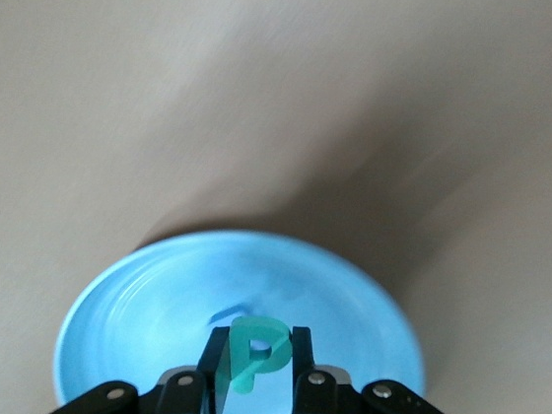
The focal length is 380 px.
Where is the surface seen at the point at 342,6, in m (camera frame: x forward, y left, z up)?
(0.162, -0.029, 0.086)

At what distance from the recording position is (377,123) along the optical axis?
0.585 feet

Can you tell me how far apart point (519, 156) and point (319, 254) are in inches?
4.26

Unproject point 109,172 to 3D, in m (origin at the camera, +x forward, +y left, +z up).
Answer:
(0.191, 0.083, 0.017)

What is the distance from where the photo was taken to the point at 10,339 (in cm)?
23.0

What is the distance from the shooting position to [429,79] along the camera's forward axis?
0.17m

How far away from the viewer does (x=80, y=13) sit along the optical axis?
0.17 m

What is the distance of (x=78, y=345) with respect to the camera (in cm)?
20.4

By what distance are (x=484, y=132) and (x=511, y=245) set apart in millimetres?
64

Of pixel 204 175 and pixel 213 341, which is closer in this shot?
pixel 213 341

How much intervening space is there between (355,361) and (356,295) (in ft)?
0.16

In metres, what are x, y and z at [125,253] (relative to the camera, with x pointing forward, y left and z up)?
(0.206, 0.081, -0.025)

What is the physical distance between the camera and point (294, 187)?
190 millimetres

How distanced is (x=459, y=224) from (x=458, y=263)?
0.075 ft

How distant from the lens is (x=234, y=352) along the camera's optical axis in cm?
15.0

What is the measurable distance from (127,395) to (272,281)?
0.329ft

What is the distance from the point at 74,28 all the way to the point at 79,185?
0.07 meters

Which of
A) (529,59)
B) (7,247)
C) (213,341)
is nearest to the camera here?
(213,341)

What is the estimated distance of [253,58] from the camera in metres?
0.17

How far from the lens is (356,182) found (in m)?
0.19

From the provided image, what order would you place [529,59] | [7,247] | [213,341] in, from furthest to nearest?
[7,247] → [529,59] → [213,341]

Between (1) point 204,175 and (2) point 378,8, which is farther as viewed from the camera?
(1) point 204,175
